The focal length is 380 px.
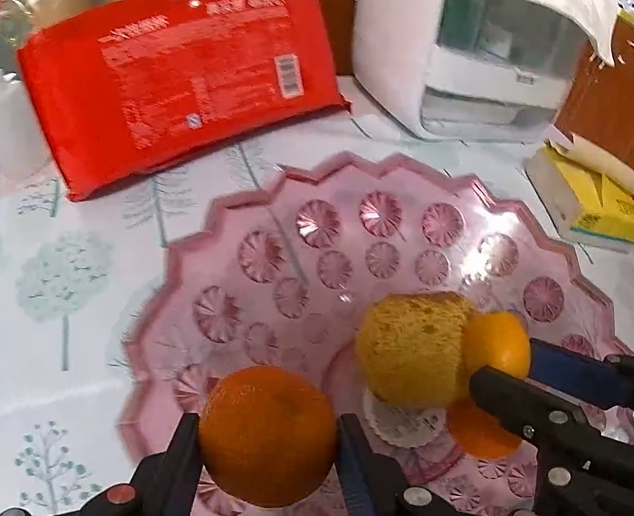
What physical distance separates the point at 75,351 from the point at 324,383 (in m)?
0.162

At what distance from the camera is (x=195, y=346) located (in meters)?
0.165

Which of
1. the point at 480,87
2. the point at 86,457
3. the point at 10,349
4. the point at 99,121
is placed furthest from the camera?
the point at 480,87

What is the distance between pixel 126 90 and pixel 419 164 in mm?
224

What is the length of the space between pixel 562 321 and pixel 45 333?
0.348m

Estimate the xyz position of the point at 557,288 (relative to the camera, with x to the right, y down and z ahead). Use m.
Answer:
(0.161, 0.012, 0.212)

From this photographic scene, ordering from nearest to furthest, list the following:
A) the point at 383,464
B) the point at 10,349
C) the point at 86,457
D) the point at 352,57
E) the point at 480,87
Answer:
the point at 383,464 < the point at 86,457 < the point at 10,349 < the point at 480,87 < the point at 352,57

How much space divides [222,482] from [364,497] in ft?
0.135

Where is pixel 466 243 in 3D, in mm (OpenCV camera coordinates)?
(102, -13, 243)

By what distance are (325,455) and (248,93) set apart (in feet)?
0.993

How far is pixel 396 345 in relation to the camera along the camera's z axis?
0.552ft

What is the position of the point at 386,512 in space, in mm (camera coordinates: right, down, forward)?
(17, 53, 67)

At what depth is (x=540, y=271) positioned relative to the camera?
222 mm

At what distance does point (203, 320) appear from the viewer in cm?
17.4

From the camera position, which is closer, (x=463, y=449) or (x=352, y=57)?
(x=463, y=449)

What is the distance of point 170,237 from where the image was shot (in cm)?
26.8

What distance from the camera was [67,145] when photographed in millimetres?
246

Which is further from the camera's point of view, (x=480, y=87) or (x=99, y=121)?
(x=480, y=87)

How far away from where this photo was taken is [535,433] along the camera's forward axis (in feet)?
0.331

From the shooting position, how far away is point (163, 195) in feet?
0.977

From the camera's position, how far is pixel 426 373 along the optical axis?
0.163 m

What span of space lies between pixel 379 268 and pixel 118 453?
0.643 feet

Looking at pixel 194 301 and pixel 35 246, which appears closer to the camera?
pixel 194 301
